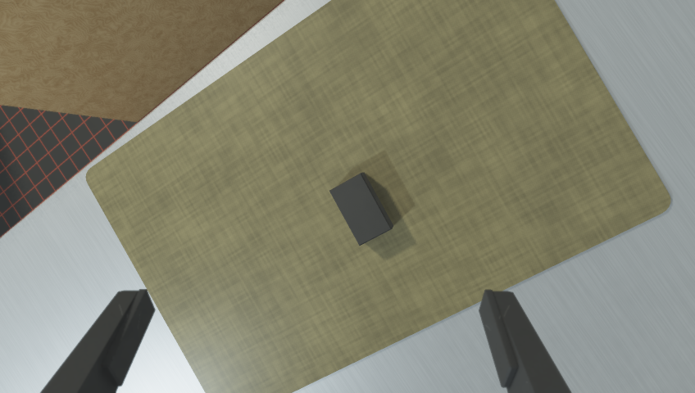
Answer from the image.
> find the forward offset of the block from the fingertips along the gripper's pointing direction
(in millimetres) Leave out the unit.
182
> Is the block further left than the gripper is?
No.
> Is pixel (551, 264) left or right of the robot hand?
right
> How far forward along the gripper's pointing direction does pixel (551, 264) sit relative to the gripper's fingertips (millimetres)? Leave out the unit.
151
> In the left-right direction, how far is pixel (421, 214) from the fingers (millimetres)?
71 to the right
